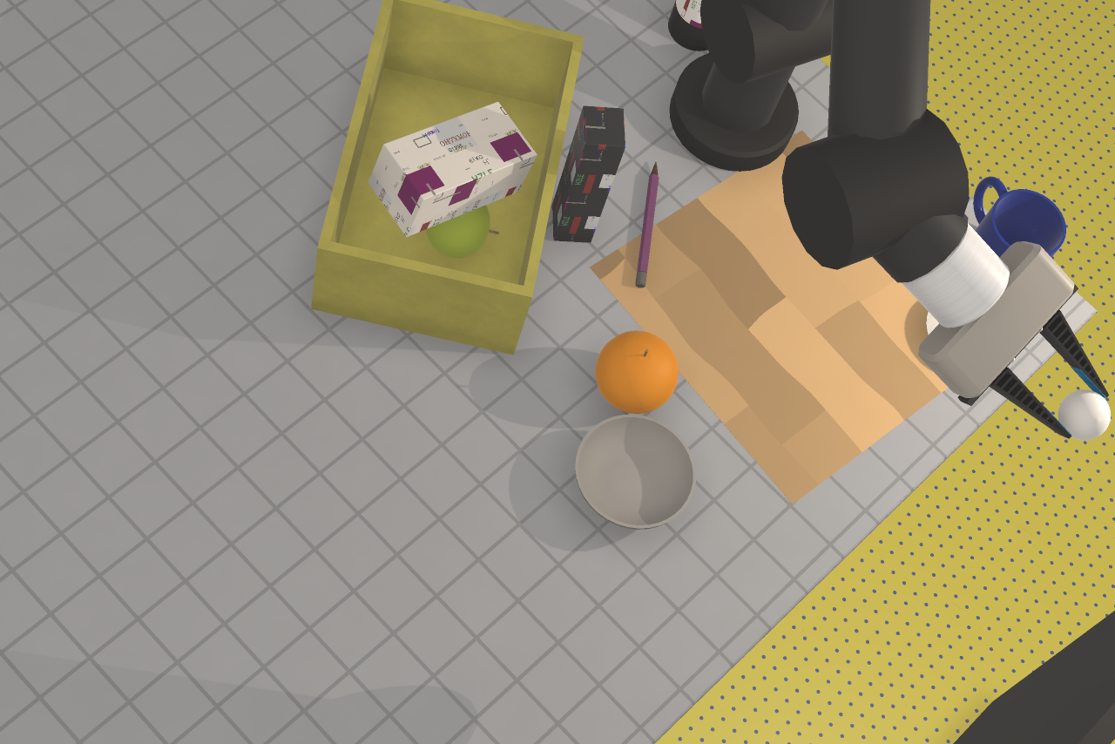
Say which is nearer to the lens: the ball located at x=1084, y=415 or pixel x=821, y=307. The ball located at x=1084, y=415
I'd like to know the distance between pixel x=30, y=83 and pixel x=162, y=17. About 0.15m
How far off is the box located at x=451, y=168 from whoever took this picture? About 1.74m
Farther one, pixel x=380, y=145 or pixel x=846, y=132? Pixel x=380, y=145
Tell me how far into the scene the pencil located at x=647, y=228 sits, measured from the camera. About 1.90m
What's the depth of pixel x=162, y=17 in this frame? About 1.92m
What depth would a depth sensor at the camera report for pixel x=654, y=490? About 1.78m
